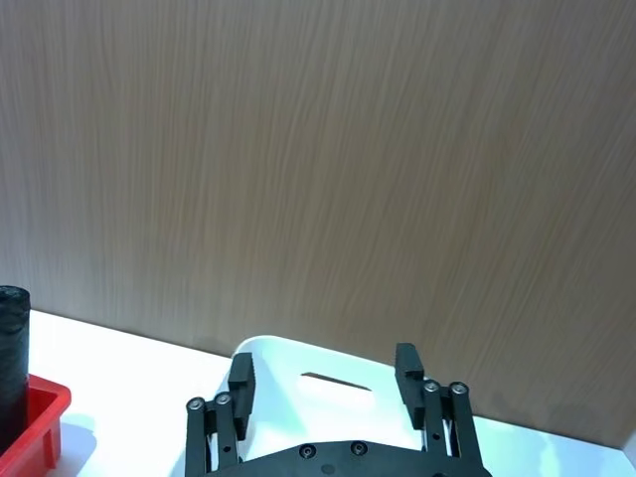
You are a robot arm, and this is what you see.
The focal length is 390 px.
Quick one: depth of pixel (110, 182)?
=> about 421 millimetres
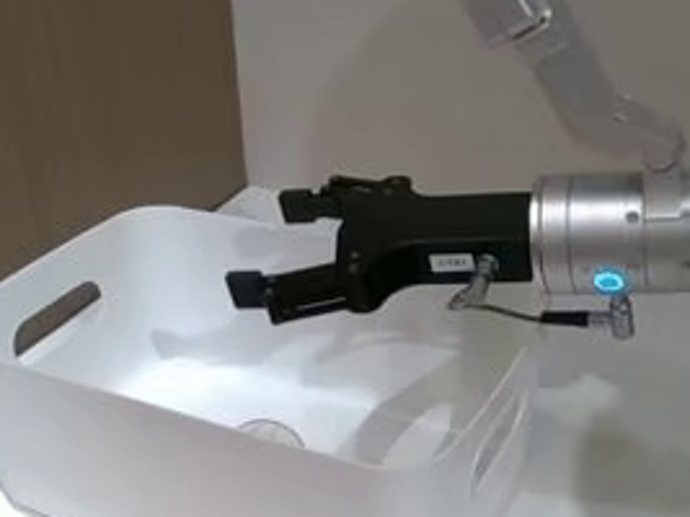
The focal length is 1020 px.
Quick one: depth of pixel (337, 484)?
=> about 437 millimetres
